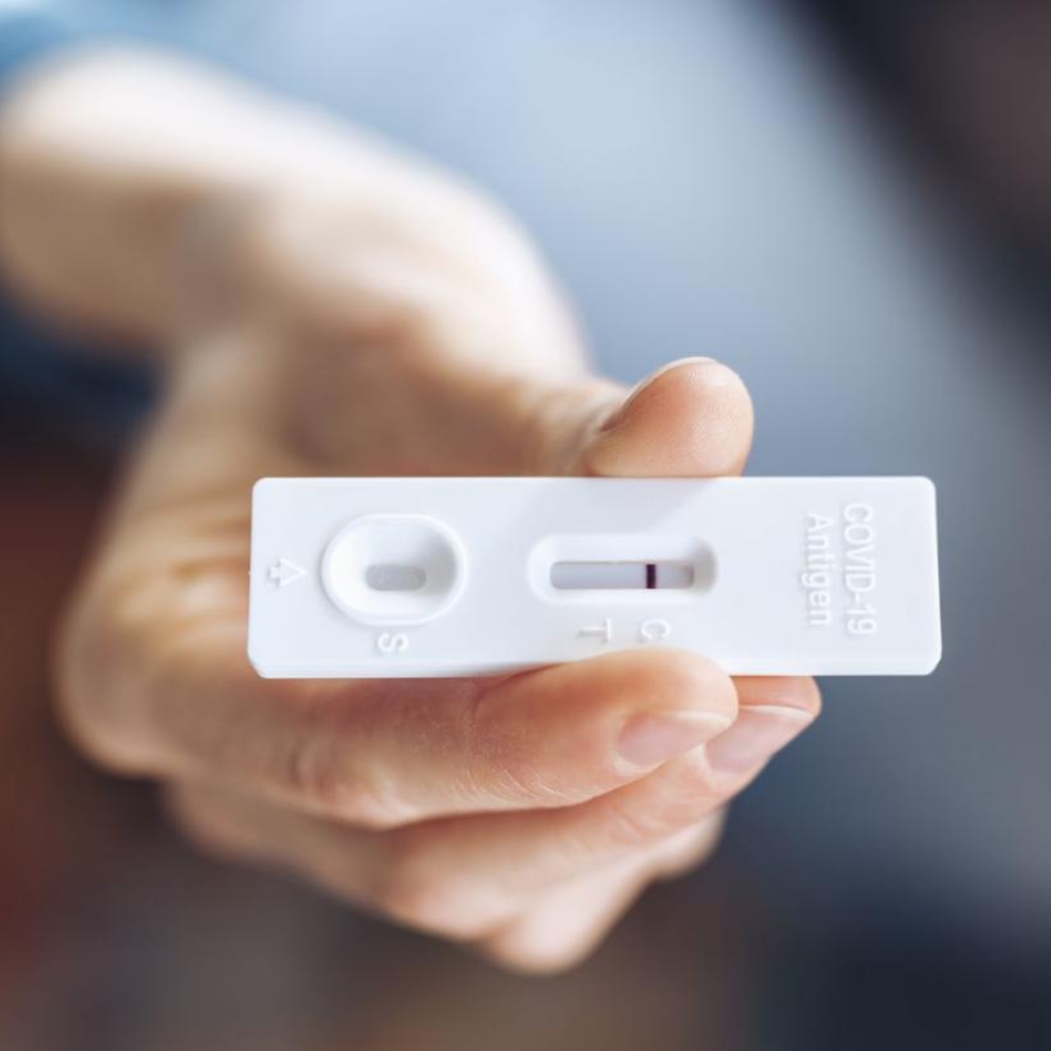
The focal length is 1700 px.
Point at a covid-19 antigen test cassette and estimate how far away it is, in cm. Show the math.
Location: (592, 574)
Edges: (253, 574), (938, 569)
Size in the image = √((938 − 253)² + (574 − 569)²) = 685 px
Real size ≈ 7.0 cm
Depth = focal length × real size ÷ size in the image = 1700 × 7.0 ÷ 685 = 17.4 cm
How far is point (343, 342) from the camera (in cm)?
24.3
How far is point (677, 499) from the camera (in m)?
0.176
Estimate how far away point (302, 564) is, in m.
0.175
